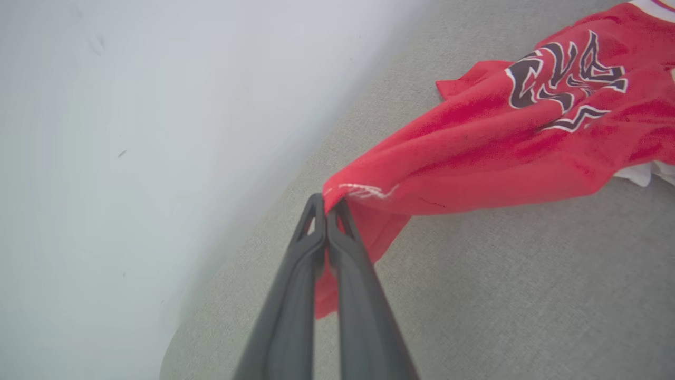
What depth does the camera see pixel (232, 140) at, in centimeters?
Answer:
44.7 cm.
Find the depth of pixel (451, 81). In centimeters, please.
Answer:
32.8 cm.
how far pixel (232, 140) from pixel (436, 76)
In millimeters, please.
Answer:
339 mm.
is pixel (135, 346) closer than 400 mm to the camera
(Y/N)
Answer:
N.
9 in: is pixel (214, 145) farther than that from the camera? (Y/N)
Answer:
Y.
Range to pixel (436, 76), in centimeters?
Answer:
35.4 cm.
